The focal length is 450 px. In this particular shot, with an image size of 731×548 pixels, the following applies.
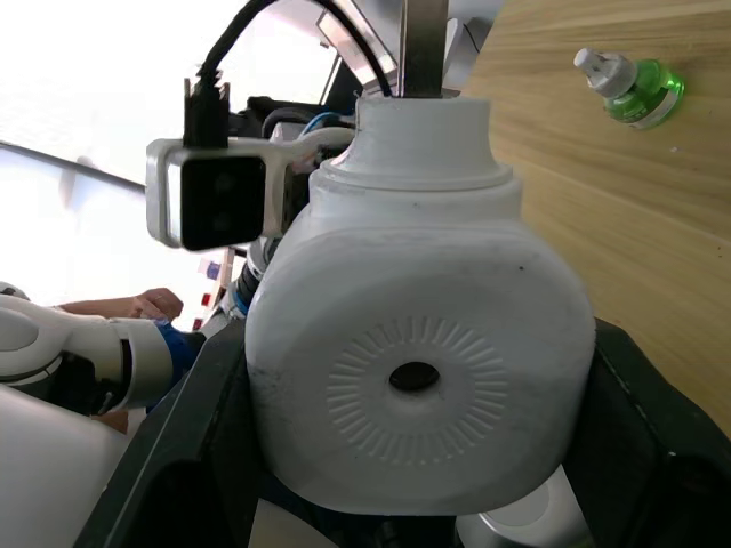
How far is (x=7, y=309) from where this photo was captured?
0.26 metres

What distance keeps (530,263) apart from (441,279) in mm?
13

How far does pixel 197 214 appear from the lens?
0.18 meters

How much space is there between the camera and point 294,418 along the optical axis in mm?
74

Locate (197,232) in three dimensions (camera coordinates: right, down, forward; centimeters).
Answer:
(-7.1, -1.7, 18.6)

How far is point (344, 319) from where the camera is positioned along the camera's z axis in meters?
0.07

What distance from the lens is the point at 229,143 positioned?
19.6 cm

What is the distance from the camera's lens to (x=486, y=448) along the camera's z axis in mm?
77

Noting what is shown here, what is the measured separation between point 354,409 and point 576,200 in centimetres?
35.3

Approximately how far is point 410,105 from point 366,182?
0.043ft

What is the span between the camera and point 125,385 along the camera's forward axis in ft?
0.99

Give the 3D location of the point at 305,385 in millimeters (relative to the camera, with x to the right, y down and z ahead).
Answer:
(-10, 18, 71)

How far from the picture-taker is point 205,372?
0.07 m

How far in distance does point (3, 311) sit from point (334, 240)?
0.28m

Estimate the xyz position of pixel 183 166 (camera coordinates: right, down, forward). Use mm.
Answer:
(-73, -43, 176)

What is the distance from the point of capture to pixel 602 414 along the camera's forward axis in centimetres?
6.9

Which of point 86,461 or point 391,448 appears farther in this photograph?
point 86,461

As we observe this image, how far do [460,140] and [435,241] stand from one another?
1.6cm

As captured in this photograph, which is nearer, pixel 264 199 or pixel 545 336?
pixel 545 336

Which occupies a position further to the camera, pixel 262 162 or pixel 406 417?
pixel 262 162

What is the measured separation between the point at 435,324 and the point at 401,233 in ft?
0.05
